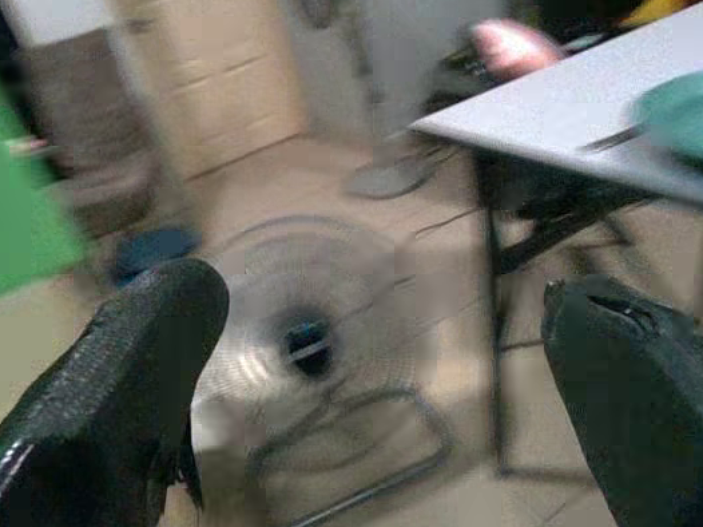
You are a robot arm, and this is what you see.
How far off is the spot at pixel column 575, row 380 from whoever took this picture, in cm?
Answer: 9.1 cm
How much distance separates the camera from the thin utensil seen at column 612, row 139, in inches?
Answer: 20.0 in
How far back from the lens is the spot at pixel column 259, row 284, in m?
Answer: 0.880 m
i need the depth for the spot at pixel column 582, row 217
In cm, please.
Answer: 83.2 cm
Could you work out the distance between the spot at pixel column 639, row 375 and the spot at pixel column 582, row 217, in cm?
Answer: 82.3 cm
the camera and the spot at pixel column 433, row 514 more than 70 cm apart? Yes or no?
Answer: yes
